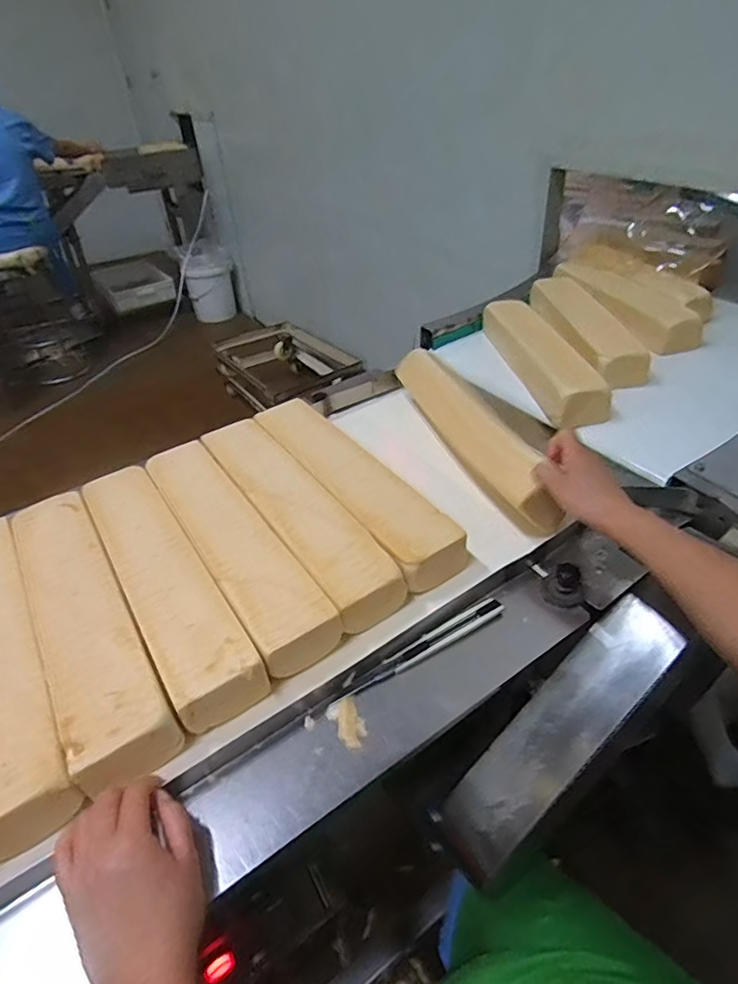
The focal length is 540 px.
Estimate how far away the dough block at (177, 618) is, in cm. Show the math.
Edges: (112, 473), (235, 718)
Physical span ≈ 28.7 cm
Span in the image = √((235 - 112)² + (718 - 473)²) = 274 px
Depth = focal length × physical span / span in the image = 540 × 28.7 / 274 = 56.6 cm
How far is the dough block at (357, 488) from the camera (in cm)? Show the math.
Edges: (291, 401), (452, 578)
Physical span ≈ 29.6 cm
Span in the image = √((452 - 291)² + (578 - 401)²) = 239 px
Depth = focal length × physical span / span in the image = 540 × 29.6 / 239 = 66.9 cm
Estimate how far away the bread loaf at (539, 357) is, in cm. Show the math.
Edges: (502, 301), (595, 425)
Physical span ≈ 24.9 cm
Span in the image = √((595 - 502)² + (425 - 301)²) = 155 px
Depth = focal length × physical span / span in the image = 540 × 24.9 / 155 = 86.7 cm
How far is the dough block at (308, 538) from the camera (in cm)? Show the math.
Edges: (237, 422), (385, 617)
Physical span ≈ 28.7 cm
Span in the image = √((385 - 237)² + (617 - 422)²) = 245 px
Depth = focal length × physical span / span in the image = 540 × 28.7 / 245 = 63.3 cm
